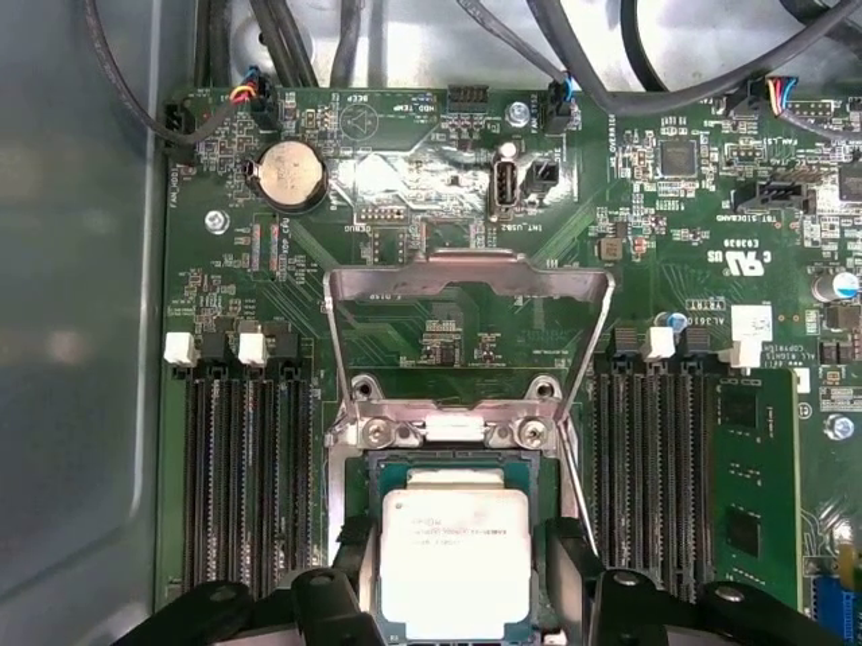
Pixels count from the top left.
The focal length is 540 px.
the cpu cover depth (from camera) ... 112mm
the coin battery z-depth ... 162mm
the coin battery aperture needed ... 22mm
